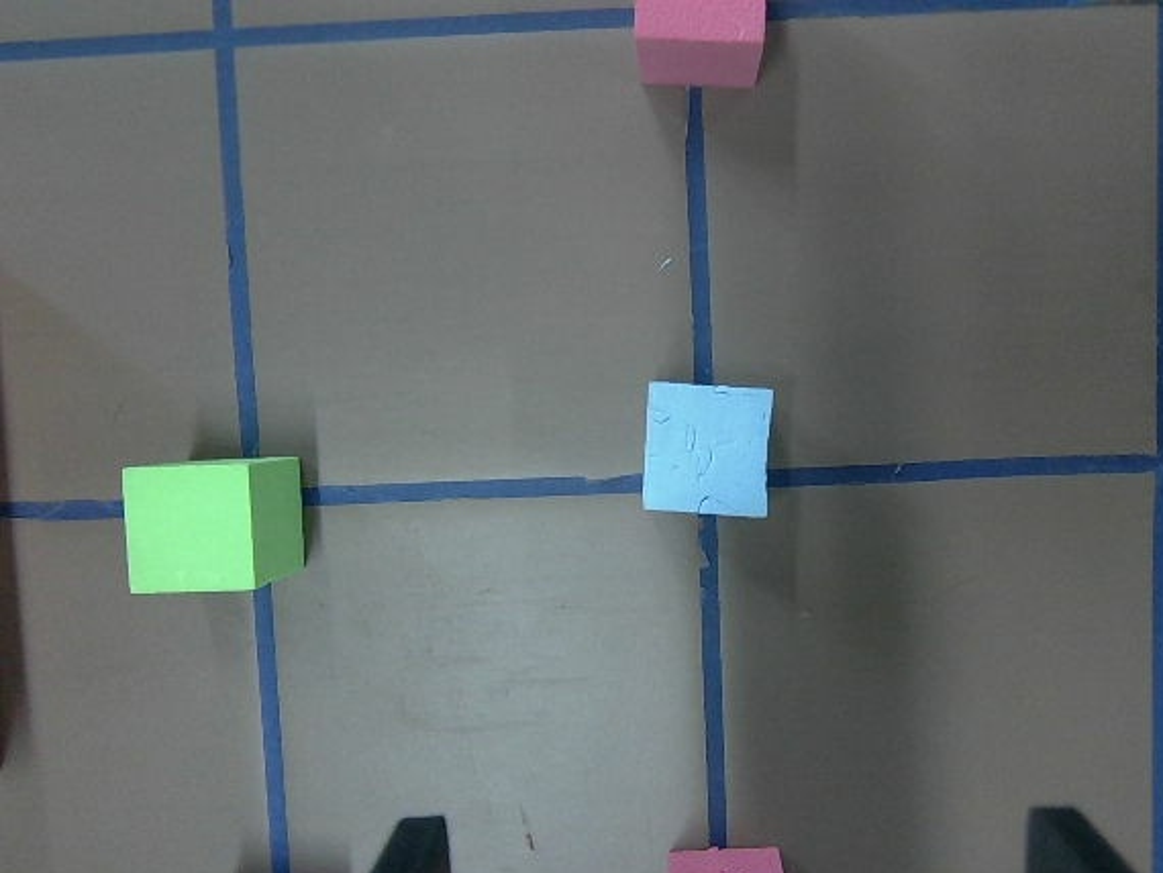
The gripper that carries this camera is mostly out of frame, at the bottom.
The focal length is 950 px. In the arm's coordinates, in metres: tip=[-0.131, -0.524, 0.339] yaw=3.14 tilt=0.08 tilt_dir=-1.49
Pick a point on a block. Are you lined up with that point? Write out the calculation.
Block: at (211, 525)
Spot straight below the gripper: (692, 581)
Offset right in the image ≈ -0.231 m
Offset up in the image ≈ 0.040 m
Image right, in the arm's axes = (cos(yaw), sin(yaw)) = (cos(3.14), sin(3.14)) = (-1.000, 0.002)
Image up, in the arm's axes = (-sin(yaw), cos(yaw)) = (-0.002, -1.000)
Move = offset right · image right + offset up · image up = -0.231 · (-1.000, 0.002) + 0.040 · (-0.002, -1.000) = (0.231, -0.040) m
Target = tip + move = (-0.131, -0.524) + (0.231, -0.040) = (0.100, -0.564) m
Distance to move = √(0.231² + (-0.040)²) = 0.234 m
Lined up (within 0.02 m)? 0.234 ≥ 0.02, so no
